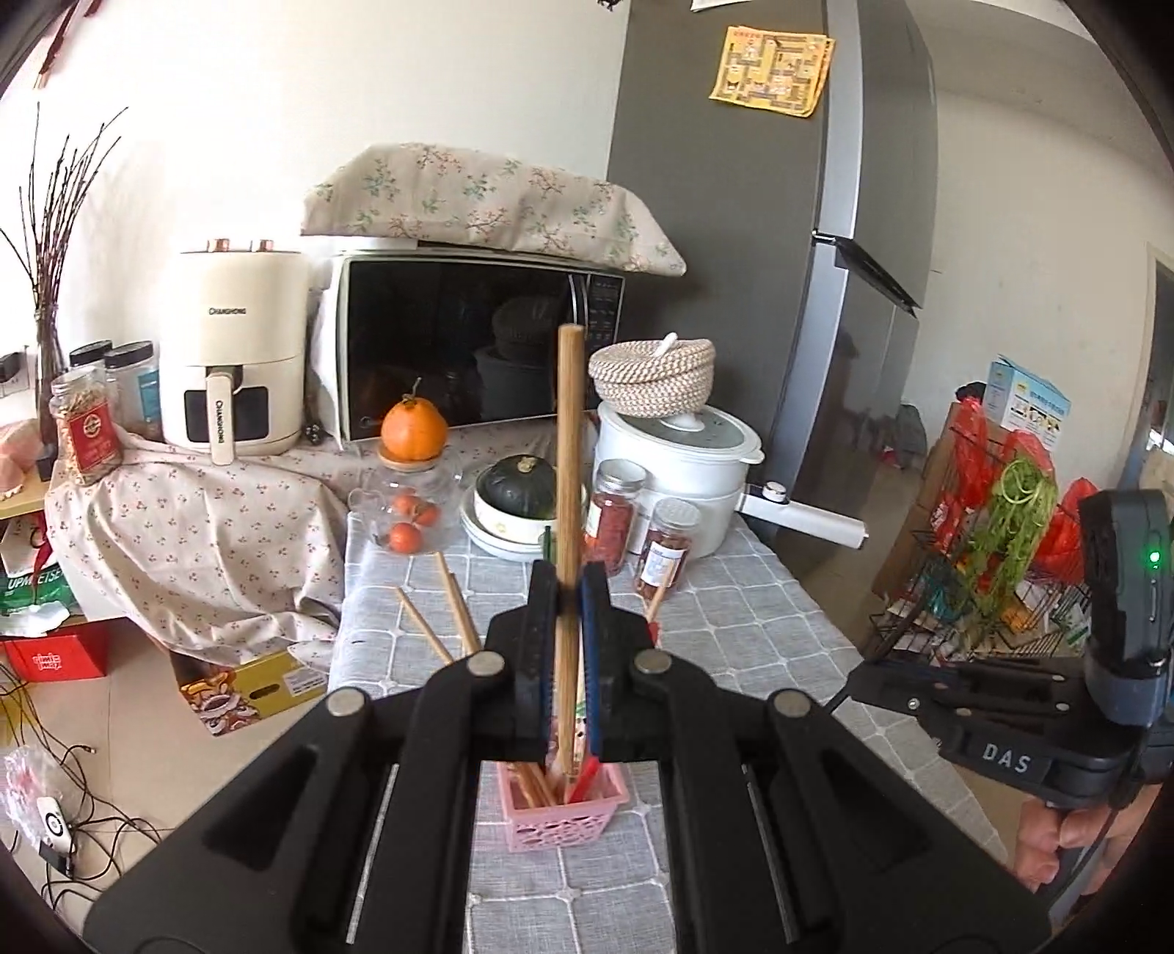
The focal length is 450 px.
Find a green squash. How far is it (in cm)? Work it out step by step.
Location: (519, 485)
Edge pixels: (516, 455), (516, 516)
Size in the image = 516 - 455 = 61 px
True size ≈ 8.2 cm
Distance = focal length · true size / size in the image = 450 · 8.2 / 61 = 60.5 cm
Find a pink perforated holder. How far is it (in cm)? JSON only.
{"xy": [556, 826], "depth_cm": 22.5}
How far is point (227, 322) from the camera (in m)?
0.43
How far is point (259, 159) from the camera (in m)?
0.51
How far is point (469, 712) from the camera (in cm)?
6.7
